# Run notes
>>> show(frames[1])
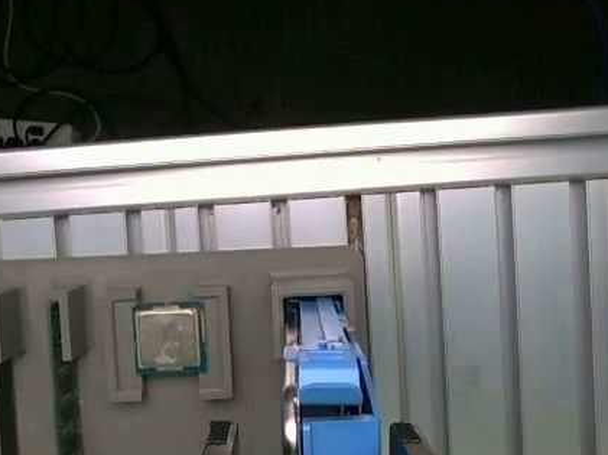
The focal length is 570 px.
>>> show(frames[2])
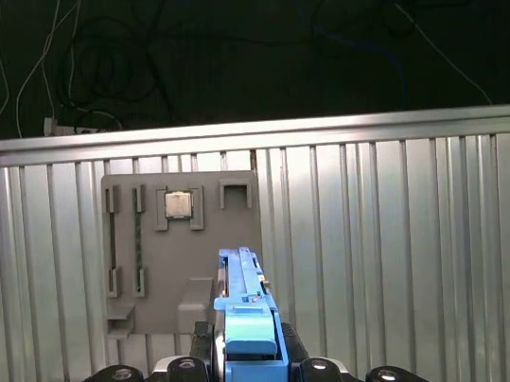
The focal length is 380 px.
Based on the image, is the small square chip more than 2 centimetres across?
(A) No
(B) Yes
(B) Yes
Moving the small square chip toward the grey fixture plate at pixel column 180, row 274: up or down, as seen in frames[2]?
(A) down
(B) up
(A) down
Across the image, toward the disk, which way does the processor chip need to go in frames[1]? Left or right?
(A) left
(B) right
(B) right
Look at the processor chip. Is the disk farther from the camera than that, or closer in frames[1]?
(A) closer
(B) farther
(A) closer
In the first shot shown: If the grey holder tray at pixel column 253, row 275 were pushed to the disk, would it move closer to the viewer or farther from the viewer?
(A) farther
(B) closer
(B) closer
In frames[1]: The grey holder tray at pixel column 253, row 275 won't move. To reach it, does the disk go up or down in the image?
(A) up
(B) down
(A) up
